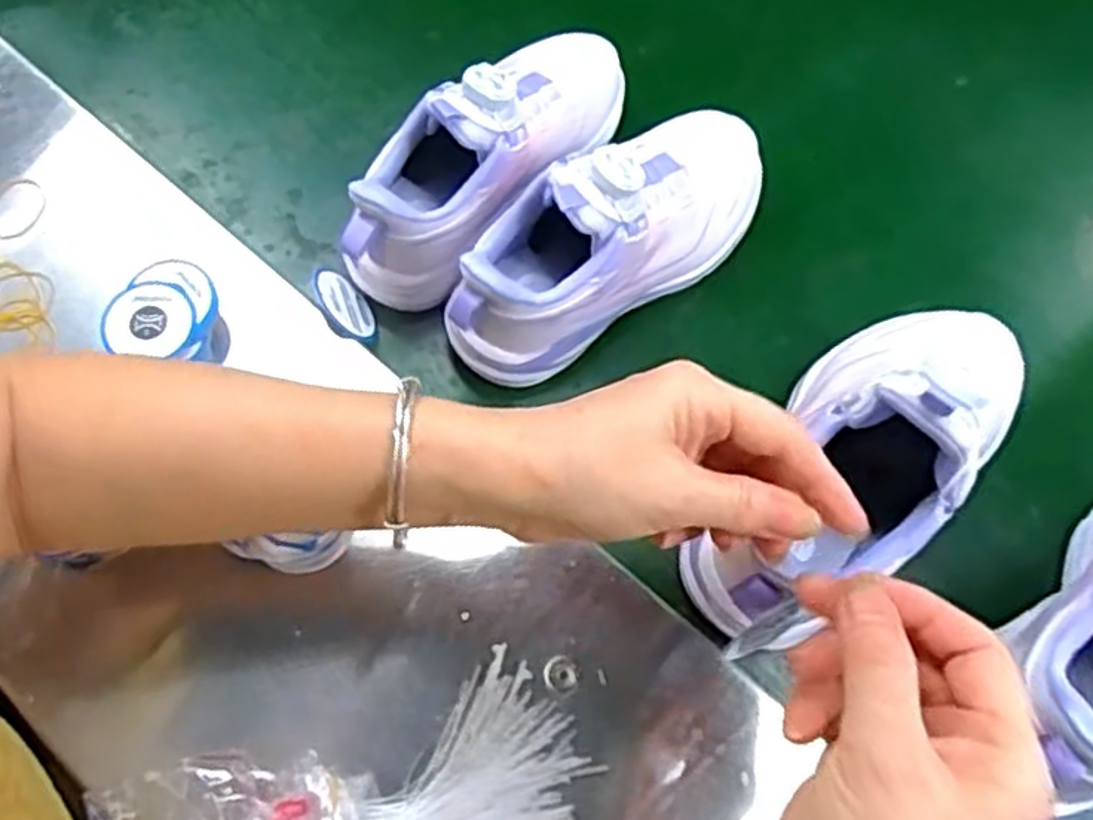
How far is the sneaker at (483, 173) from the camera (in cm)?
53.0
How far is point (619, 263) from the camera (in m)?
0.46
